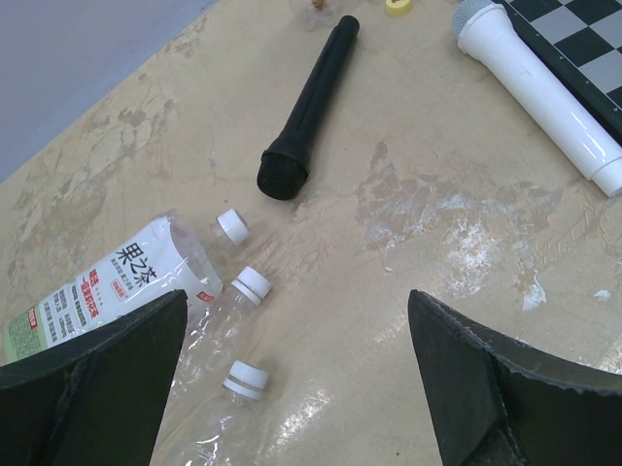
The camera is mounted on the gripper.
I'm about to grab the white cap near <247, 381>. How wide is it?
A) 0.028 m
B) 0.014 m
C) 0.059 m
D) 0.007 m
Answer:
A
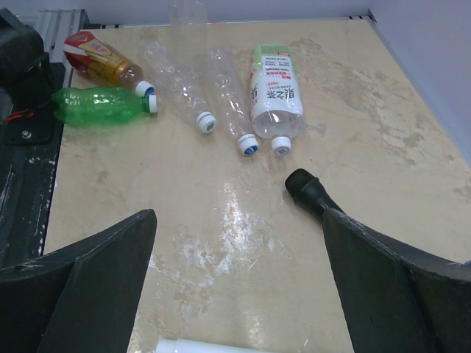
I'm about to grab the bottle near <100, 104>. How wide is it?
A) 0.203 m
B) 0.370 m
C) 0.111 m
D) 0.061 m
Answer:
D
